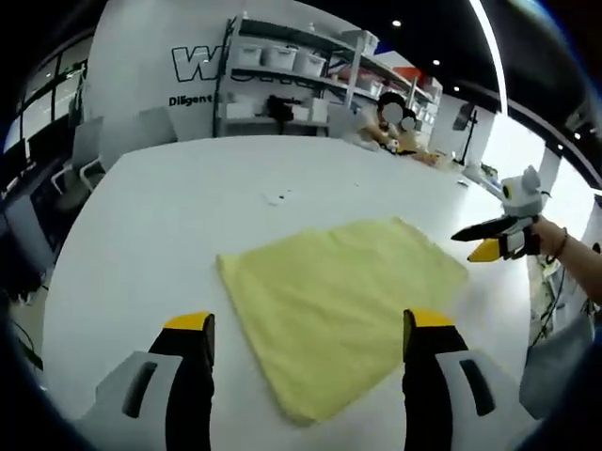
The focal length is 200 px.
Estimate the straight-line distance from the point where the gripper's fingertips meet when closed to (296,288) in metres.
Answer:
0.036

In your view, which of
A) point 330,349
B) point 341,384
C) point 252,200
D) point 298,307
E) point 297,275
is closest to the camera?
point 341,384

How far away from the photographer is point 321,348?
11.9 cm

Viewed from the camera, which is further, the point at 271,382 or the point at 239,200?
the point at 239,200

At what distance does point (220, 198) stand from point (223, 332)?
231mm

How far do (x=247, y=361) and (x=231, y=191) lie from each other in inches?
10.58

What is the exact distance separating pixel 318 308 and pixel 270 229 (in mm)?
110

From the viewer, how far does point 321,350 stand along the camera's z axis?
11.7 cm

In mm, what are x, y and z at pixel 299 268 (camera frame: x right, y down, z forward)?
(-5, 38, 176)

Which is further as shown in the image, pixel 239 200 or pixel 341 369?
pixel 239 200

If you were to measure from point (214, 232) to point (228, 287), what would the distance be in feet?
0.328

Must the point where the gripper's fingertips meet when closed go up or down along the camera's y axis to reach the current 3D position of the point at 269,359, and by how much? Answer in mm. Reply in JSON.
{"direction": "down", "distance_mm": 48}

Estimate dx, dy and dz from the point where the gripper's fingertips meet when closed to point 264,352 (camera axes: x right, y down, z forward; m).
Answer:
(-0.028, 0.046, 0.002)

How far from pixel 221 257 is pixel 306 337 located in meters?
0.137

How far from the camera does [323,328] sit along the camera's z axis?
13.0cm

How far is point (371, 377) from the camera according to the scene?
95mm

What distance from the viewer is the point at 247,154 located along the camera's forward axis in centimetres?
43.0

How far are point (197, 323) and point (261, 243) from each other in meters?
0.130

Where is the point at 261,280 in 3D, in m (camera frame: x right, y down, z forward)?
(-0.041, 0.051, 0.176)

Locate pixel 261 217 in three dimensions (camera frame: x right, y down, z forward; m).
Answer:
(-0.054, -0.010, 0.243)

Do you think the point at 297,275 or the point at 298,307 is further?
the point at 297,275

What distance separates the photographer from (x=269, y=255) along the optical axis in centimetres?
19.6

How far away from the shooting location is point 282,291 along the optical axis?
161mm

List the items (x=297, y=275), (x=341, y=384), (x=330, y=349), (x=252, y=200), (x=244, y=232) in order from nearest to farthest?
(x=341, y=384) < (x=330, y=349) < (x=297, y=275) < (x=244, y=232) < (x=252, y=200)

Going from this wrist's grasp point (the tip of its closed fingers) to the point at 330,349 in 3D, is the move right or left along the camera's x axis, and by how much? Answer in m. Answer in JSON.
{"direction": "right", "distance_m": 0.020}

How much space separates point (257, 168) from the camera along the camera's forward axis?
1.171 ft

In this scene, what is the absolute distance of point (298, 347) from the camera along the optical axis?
0.404ft
